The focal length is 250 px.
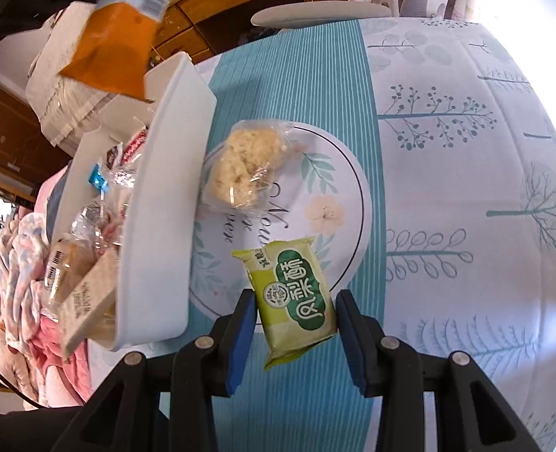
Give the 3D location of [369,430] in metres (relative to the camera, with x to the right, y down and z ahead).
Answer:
(0.068, 0.160, 0.132)

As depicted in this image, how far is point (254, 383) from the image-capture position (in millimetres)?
179

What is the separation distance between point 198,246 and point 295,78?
223mm

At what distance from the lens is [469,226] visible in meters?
0.148

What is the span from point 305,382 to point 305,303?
101mm

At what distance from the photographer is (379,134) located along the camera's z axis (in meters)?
0.198

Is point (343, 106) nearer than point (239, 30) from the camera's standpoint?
Yes

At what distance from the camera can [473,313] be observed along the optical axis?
0.427ft

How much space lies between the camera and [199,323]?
8.49 inches

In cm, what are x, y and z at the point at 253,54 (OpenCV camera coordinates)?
(-4.2, -26.4, 31.0)

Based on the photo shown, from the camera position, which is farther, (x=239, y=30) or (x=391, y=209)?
(x=239, y=30)

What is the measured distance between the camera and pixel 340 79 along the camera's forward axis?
233 mm

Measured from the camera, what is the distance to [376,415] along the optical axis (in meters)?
0.135

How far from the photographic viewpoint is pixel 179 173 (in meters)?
0.220

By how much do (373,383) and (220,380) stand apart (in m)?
0.047

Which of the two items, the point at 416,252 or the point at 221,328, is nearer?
the point at 221,328

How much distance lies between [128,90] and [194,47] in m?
1.216

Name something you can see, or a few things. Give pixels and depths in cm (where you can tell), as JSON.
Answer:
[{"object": "round printed mat", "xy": [336, 180], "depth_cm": 20.2}, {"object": "clear-wrapped rice cake", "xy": [243, 168]}]
